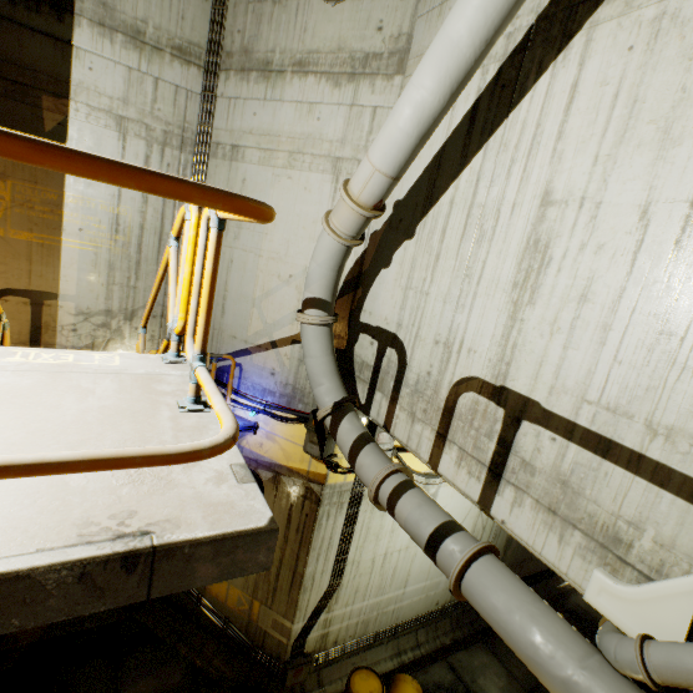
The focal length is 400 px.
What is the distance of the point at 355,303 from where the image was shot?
6.92m

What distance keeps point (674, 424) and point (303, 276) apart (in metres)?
5.71

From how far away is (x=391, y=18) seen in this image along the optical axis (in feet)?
20.2

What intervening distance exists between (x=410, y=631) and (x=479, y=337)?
975 centimetres

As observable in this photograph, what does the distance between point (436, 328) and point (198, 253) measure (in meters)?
3.32

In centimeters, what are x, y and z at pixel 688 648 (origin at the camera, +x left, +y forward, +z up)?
(-225, 261, -198)

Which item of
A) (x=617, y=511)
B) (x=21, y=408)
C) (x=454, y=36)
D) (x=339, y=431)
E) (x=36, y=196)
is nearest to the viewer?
(x=21, y=408)

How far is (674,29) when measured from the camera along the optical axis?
125 inches

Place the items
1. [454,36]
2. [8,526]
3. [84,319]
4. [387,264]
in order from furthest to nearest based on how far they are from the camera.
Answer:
[84,319], [387,264], [454,36], [8,526]

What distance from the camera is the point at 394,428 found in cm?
580

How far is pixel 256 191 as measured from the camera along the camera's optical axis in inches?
296

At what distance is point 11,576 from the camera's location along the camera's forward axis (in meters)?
1.28

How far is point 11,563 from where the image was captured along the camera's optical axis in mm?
1318

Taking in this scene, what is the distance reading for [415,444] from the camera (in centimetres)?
540

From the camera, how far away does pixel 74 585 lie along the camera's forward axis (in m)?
1.38

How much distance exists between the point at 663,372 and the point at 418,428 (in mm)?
2882

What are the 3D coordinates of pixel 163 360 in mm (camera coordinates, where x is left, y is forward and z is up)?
(1571, 3446, -123)

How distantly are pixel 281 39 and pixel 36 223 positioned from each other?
540cm

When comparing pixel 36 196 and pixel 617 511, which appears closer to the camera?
pixel 617 511

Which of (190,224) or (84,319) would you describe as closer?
(190,224)

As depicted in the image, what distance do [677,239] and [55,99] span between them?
897 centimetres

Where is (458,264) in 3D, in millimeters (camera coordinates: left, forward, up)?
(-1396, 4971, 1020)

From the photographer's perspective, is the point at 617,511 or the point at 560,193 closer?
the point at 617,511
